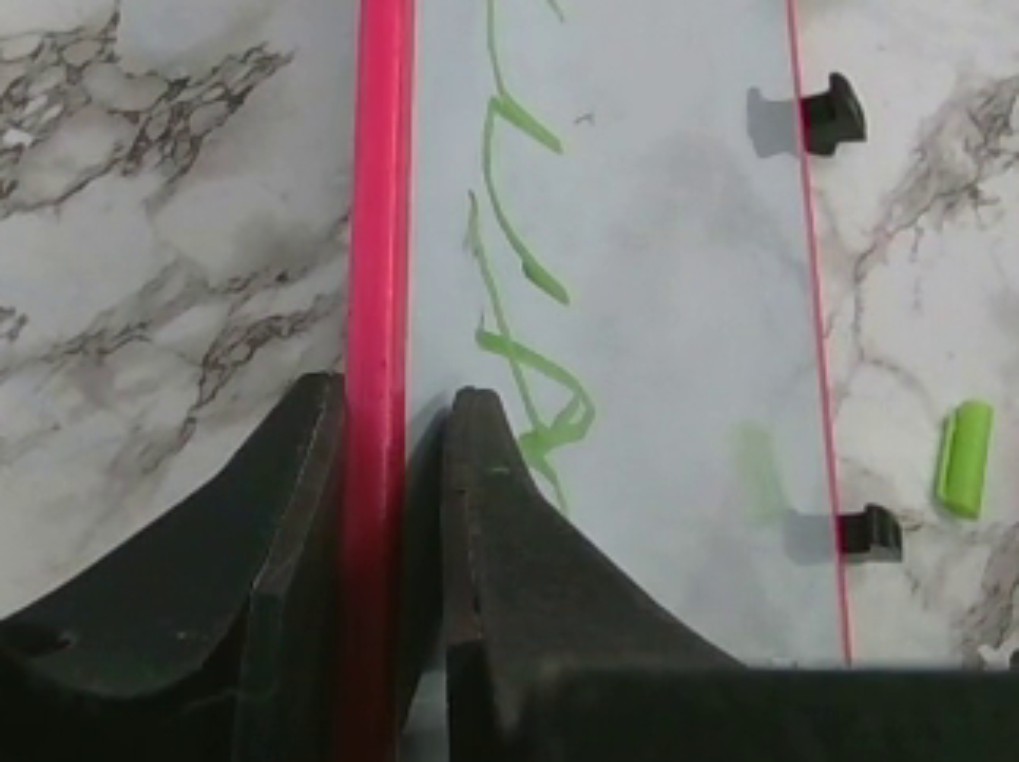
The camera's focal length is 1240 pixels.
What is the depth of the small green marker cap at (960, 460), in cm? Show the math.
Actual span ≈ 4.2 cm
Endpoints: (954, 518), (968, 402)
Span in the image = √((968 − 954)² + (518 − 402)²) = 117 px
Distance from the camera = focal length × actual span / span in the image = 1240 × 4.2 / 117 = 44.5 cm
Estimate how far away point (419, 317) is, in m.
0.142
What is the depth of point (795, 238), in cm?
39.0
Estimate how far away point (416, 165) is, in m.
0.147
